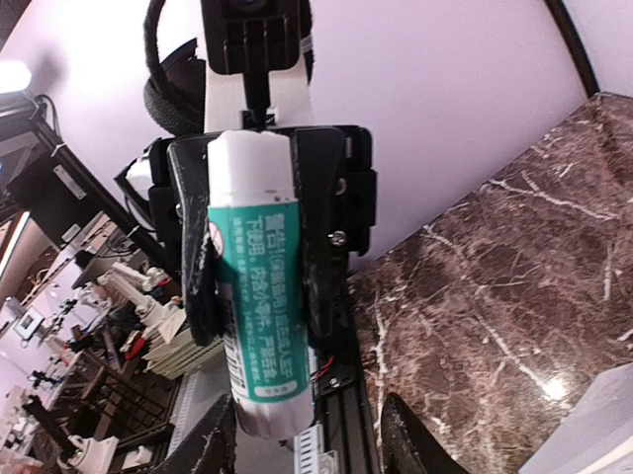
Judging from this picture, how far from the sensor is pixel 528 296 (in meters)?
0.36

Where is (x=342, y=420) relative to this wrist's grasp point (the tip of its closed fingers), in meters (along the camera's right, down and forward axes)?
(0.048, 0.198, 0.323)

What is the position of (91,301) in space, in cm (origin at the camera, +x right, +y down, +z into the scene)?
(-218.0, 64.7, 290.9)

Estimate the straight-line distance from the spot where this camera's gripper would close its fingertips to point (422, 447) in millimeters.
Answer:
41

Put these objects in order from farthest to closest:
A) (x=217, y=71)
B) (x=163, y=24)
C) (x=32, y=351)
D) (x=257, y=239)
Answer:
(x=32, y=351) → (x=163, y=24) → (x=217, y=71) → (x=257, y=239)

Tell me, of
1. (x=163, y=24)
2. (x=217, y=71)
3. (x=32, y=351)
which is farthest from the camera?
(x=32, y=351)

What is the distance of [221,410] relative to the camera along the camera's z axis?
3.19 inches

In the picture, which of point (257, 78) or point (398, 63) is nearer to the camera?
point (257, 78)

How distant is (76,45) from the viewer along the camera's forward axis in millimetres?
492

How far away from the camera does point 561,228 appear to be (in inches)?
15.20

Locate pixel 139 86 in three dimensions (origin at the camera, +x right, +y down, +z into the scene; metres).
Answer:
(-0.316, -0.286, 0.544)

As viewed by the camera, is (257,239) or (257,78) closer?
(257,239)

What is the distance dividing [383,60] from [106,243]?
83.4cm

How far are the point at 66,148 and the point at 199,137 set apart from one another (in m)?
0.67

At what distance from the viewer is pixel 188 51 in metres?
0.18

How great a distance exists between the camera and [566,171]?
444 mm

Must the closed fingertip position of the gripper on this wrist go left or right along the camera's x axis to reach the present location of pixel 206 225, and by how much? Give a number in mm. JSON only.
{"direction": "left", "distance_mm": 27}

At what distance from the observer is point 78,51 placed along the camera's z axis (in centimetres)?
49.8

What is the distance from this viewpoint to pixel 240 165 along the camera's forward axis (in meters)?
0.07

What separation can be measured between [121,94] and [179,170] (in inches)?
23.57

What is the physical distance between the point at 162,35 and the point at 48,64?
0.906 ft

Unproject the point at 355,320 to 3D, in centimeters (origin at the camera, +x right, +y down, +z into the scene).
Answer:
(8.3, 14.3, 56.9)

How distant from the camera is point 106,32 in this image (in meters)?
0.49

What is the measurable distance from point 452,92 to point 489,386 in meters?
0.51

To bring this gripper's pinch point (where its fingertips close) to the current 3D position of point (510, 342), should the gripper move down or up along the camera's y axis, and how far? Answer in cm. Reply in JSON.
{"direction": "down", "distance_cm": 7.1}

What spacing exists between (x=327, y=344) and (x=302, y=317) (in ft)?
1.61

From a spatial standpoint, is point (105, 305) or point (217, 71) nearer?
point (217, 71)
